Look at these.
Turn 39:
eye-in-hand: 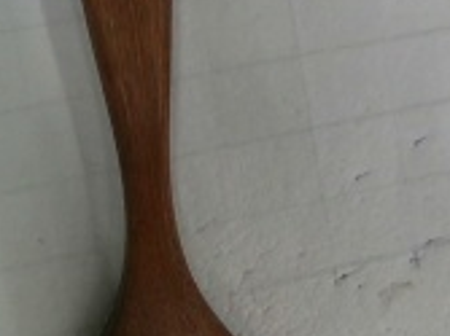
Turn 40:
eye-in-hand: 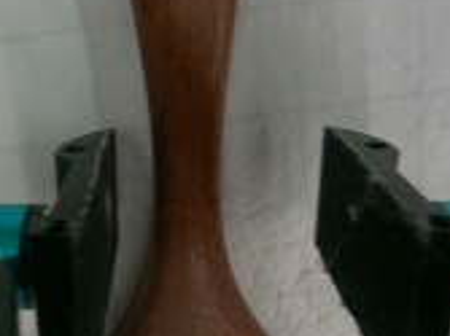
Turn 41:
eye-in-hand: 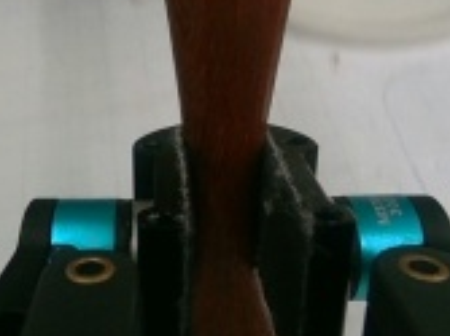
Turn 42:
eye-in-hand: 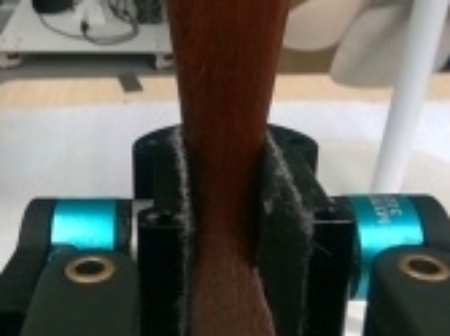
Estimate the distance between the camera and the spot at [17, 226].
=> ~0.414 m
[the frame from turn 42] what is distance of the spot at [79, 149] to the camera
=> ~0.506 m
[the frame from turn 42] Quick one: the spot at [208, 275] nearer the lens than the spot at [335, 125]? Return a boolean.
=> true
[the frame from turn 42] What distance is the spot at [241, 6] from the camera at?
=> ~0.076 m
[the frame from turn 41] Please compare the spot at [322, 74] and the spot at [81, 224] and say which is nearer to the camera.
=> the spot at [81, 224]
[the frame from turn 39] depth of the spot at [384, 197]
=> ~0.168 m
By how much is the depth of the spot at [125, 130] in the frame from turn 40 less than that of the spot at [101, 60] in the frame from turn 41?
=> 0.246 m
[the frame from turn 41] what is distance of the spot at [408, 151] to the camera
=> ~0.317 m
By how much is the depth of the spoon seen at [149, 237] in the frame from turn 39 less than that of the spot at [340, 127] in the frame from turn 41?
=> 0.180 m
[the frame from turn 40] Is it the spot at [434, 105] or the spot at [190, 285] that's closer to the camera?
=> the spot at [190, 285]
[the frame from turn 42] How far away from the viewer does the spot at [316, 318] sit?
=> ~0.078 m
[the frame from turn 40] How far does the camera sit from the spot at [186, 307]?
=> ~0.098 m
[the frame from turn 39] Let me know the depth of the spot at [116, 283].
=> ~0.154 m
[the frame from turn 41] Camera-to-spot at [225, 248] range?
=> ~0.099 m
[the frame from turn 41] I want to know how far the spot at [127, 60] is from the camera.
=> ~0.351 m
